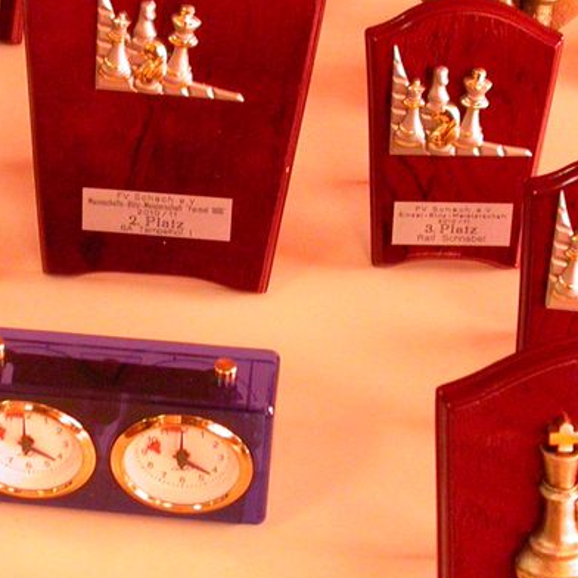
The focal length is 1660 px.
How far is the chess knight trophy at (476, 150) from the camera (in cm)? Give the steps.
Edges: (463, 0), (463, 259)
True size ≈ 17.5 cm
Apparent size = 259 - 0 = 259 px
Distance from the camera = focal length · true size / apparent size = 1660 · 17.5 / 259 = 112.2 cm
